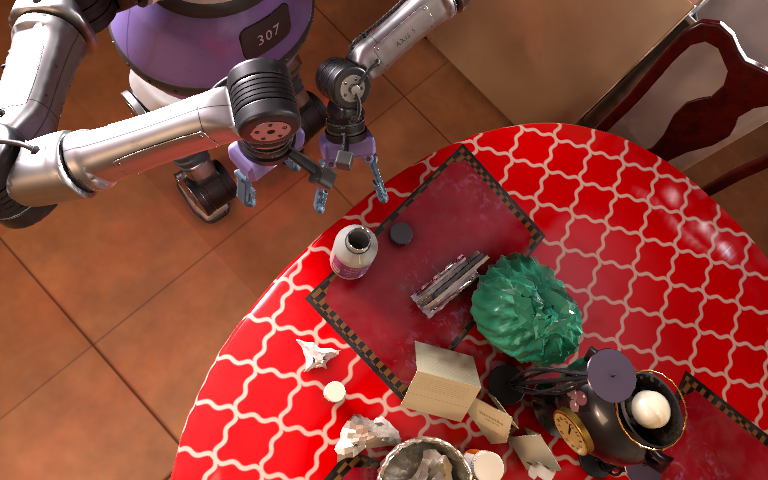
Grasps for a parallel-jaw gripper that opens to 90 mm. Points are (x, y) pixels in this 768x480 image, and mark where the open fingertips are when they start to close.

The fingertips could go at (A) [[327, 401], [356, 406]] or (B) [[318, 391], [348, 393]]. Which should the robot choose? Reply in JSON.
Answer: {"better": "B", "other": "finger_hits_object"}

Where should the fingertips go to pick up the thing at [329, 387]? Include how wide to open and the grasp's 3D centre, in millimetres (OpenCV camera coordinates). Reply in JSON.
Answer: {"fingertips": [[330, 377], [336, 407]], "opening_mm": 55, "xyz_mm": [-92, 278, 1023]}

